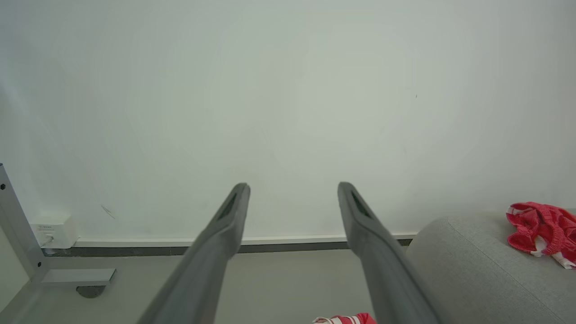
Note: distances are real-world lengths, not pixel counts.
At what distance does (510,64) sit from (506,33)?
0.100 meters

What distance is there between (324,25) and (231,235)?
583 millimetres

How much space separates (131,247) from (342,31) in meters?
0.868

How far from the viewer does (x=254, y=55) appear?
51.6cm

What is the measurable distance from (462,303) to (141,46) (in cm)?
90.6

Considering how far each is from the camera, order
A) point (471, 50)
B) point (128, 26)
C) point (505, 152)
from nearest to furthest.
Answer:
point (128, 26) → point (471, 50) → point (505, 152)

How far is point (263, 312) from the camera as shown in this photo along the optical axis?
609 millimetres

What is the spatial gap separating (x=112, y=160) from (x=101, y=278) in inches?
12.08

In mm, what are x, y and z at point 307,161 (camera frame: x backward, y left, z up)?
(-671, -57, 33)

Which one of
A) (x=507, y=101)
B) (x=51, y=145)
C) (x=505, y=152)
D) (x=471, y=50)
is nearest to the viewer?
(x=51, y=145)

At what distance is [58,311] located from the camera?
1.684 ft

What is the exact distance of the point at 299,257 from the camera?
2.649 feet

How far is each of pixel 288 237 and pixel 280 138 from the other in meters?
0.373

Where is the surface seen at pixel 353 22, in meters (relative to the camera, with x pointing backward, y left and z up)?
(-0.522, -0.158, 0.365)

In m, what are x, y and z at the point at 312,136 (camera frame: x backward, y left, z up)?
(-0.637, -0.071, 0.105)

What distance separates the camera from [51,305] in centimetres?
52.3

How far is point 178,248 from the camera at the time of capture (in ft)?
2.354

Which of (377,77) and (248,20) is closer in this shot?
(248,20)

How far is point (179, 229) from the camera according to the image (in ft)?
2.282

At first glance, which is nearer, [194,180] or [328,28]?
[328,28]

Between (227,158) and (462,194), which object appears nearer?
(227,158)

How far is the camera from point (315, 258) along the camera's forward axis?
0.810m

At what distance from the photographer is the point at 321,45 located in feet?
1.751
